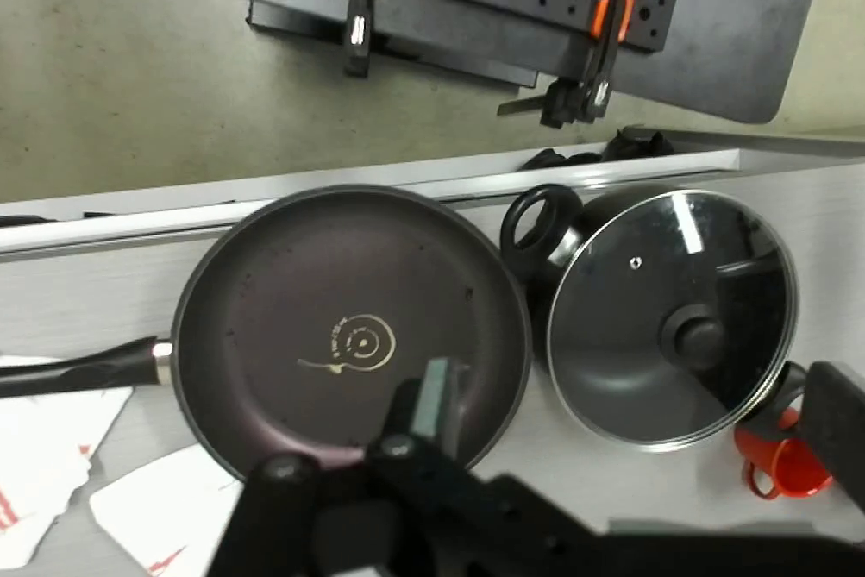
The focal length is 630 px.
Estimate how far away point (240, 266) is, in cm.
55.8
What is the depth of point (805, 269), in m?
0.701
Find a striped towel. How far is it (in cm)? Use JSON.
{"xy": [34, 475], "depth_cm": 55.1}
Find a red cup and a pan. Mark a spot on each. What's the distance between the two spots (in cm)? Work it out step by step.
Red cup: pixel (788, 467), depth ≈ 63.7 cm
Pan: pixel (301, 276), depth ≈ 57.8 cm
Gap in the image plane ≈ 50.7 cm
Depth gap = 63.7 - 57.8 = 5.9 cm
Straight-line distance = √(gap in the image plane² + depth gap²) = √(50.7² + 5.9²) = 51.0 cm
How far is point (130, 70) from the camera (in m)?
1.255
